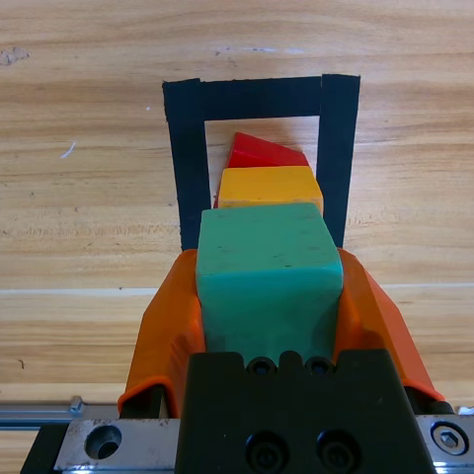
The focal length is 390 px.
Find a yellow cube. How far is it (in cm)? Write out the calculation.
Pixel: (266, 185)
Edge pixels: (220, 184), (320, 189)
Apparent span = √((320 − 220)² + (189 − 184)²) = 100 px
True span ≈ 4.0 cm
Depth = focal length × true span ÷ apparent span = 390 × 4.0 ÷ 100 = 15.6 cm
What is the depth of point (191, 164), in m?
0.223
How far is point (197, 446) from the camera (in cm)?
6.2
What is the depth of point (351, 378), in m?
0.072
